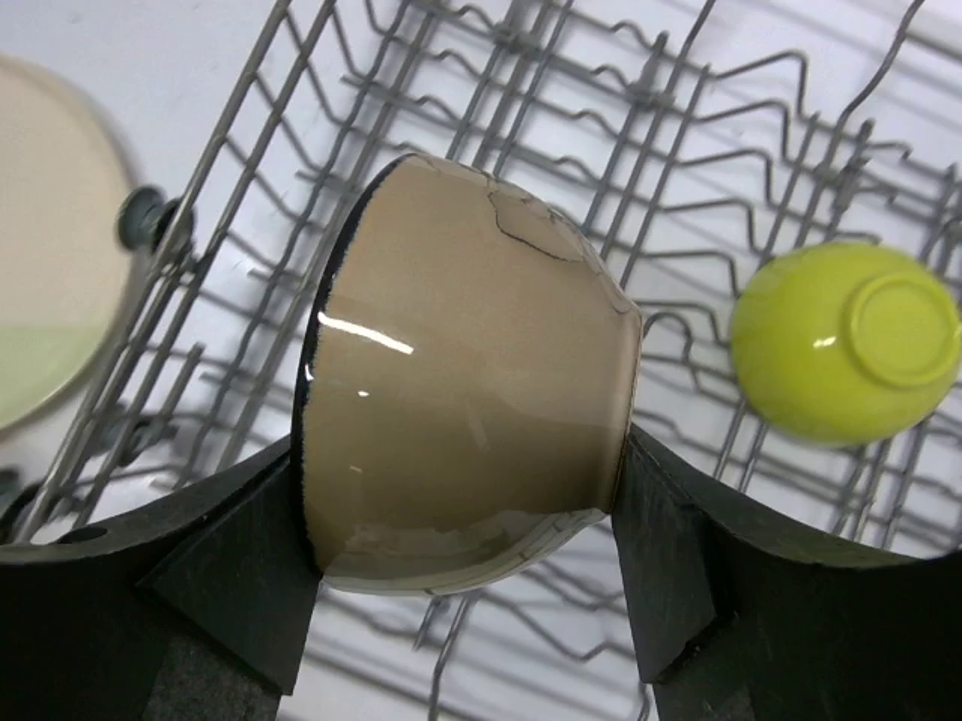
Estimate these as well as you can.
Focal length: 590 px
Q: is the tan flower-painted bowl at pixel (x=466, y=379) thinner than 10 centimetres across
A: Yes.
